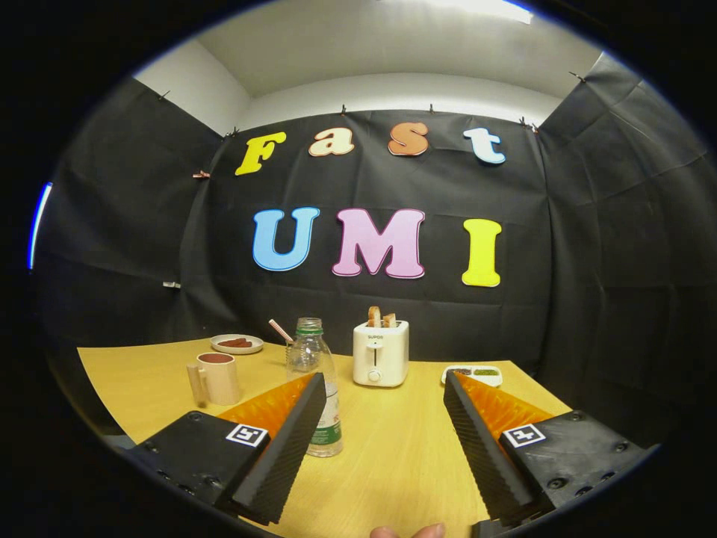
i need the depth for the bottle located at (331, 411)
24.5 cm
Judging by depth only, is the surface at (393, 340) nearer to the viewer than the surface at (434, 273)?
Yep
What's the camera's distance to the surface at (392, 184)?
96.9 cm
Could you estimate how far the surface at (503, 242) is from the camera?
83.4 cm
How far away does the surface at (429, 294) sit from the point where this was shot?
85.9 cm
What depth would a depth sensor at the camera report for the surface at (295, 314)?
96.1 cm
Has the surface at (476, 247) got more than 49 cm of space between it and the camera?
Yep
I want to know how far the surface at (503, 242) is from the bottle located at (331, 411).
90.1 cm
